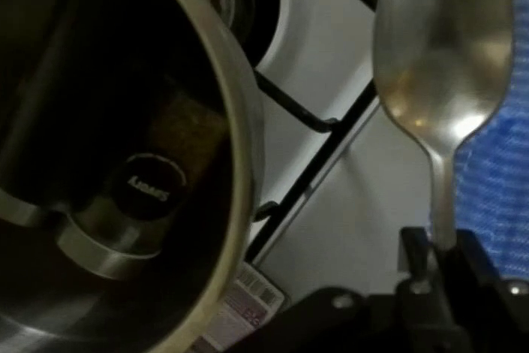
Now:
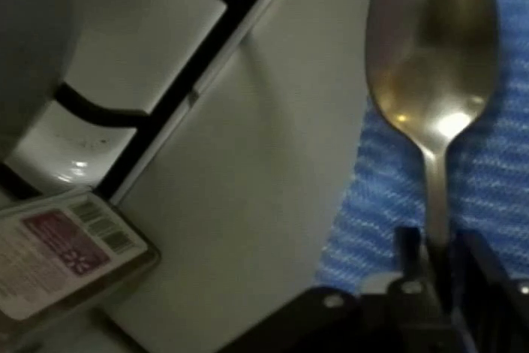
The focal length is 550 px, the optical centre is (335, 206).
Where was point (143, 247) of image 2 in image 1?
[282, 297]
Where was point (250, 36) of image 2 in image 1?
[348, 148]
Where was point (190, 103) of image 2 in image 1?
[307, 195]
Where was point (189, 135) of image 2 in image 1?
[308, 218]
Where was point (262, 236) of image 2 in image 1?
[362, 286]
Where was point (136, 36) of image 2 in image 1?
[266, 150]
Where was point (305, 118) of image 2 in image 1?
[390, 206]
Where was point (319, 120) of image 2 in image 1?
[400, 207]
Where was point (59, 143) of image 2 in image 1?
hidden
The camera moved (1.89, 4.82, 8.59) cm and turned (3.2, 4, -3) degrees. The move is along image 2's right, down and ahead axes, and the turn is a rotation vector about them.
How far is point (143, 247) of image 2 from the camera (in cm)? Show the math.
In image 1: (282, 297)
Lens distortion: small
Without the rotation = (282, 297) rotated by (-3.2, -4, 3) degrees = (237, 326)
Parallax in x = 237 - 143 = 94 px
Pixels from centre = 237 - 335 = -98 px
Depth = (focal length × move right - pixels from centre × move ahead) / parallax = (550 × 1.89 - (-98) × 8.59) / 94 = (1039.5 - (-841.82)) / 94 = 1881.32 / 94 = 20.0 cm
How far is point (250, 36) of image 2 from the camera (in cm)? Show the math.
In image 1: (348, 148)
Lens distortion: small
Without the rotation = (348, 148) rotated by (-3.2, -4, 3) degrees = (312, 179)
Parallax in y = 179 - 36 = 143 px
Pixels from centre = 179 - 206 = -27 px
Depth = (focal length × move down - pixels from centre × move ahead) / parallax = (550 × 4.82 - (-27) × 8.59) / 143 = (2651 - (-231.93)) / 143 = 2882.93 / 143 = 20.2 cm
